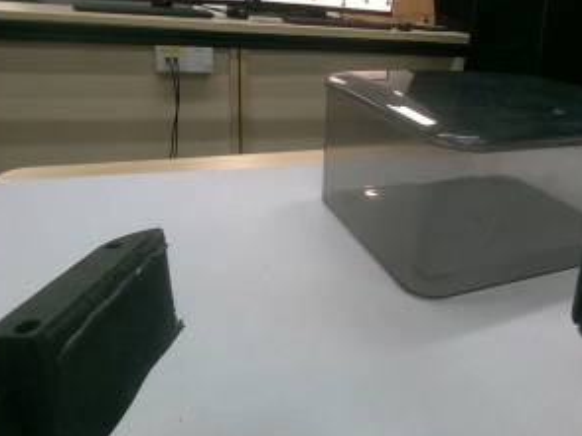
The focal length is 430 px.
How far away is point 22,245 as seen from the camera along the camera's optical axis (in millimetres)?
290

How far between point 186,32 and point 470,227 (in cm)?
119.9

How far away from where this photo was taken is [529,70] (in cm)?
134.2

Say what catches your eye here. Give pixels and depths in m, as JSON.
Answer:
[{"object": "box", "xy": [504, 178], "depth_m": 0.222}]

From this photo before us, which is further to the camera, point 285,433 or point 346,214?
point 346,214

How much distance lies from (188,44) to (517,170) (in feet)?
3.936

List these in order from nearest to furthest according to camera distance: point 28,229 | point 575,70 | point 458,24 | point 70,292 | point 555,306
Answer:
point 70,292 < point 555,306 < point 28,229 < point 575,70 < point 458,24

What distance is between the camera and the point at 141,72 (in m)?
1.344

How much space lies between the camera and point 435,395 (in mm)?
188

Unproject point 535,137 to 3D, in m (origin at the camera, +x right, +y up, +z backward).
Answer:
(0.129, 0.043, -0.215)

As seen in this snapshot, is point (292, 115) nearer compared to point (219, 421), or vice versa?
point (219, 421)

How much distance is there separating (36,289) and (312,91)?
144.6 cm

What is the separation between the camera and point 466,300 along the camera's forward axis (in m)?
0.249

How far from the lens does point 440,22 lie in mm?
1891

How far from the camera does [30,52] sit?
1.238 metres

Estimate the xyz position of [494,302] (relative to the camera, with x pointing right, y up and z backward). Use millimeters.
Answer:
(123, -51, -249)

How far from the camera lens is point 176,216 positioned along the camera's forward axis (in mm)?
333

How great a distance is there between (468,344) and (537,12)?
4.723 ft
